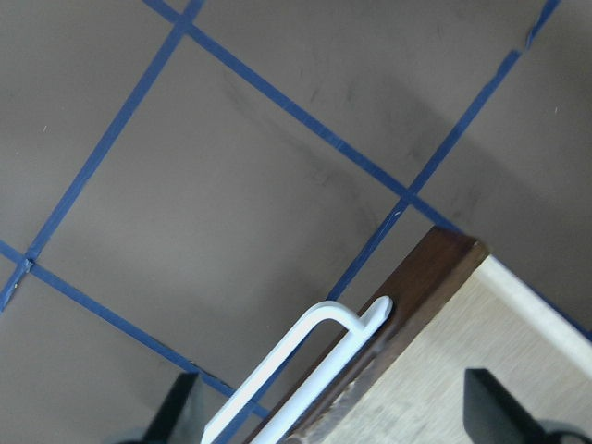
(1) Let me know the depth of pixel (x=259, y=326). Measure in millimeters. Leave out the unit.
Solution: 392
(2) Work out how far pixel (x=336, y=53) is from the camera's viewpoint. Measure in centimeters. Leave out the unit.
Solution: 35.6
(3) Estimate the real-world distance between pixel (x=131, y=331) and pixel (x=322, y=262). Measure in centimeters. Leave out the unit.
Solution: 18.1
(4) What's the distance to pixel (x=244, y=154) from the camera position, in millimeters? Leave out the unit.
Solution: 364
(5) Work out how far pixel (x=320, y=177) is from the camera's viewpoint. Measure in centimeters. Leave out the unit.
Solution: 37.2
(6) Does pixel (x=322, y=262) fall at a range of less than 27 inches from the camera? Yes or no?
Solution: yes
